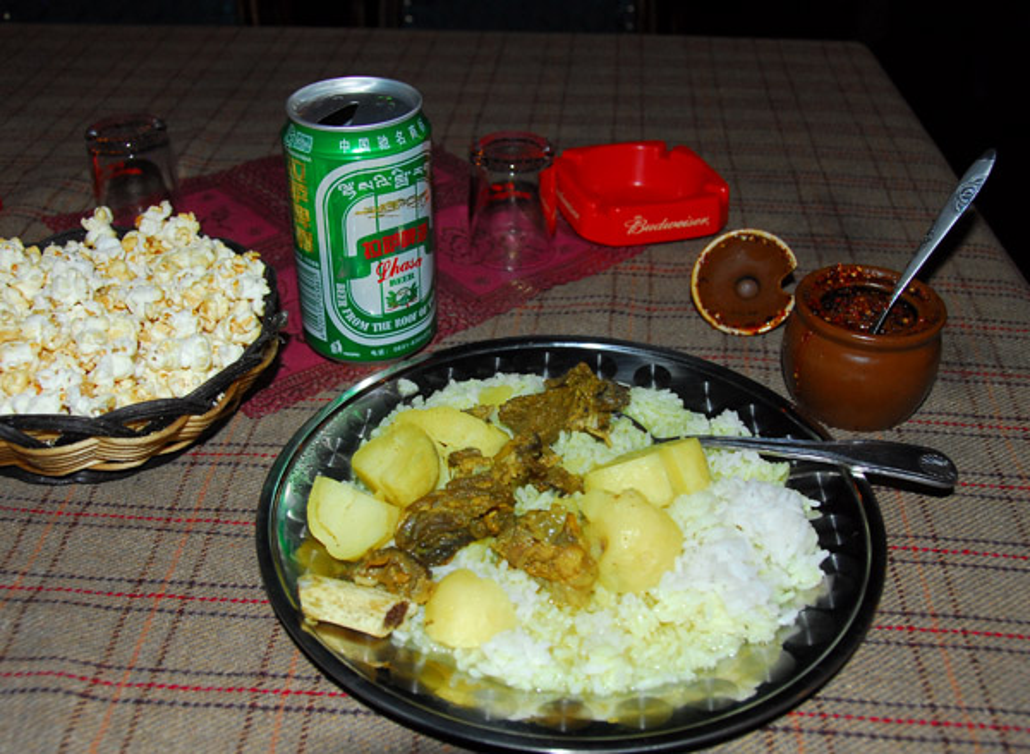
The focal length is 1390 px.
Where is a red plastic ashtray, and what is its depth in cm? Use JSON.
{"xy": [636, 193], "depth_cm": 78.1}
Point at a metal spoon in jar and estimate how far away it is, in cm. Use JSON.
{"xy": [941, 225], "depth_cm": 60.3}
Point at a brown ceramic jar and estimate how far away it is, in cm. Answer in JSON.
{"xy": [857, 354], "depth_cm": 59.6}
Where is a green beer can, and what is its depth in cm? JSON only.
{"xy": [361, 218], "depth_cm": 60.7}
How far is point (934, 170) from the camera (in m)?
0.84
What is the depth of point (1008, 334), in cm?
68.8
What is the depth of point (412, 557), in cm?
53.6
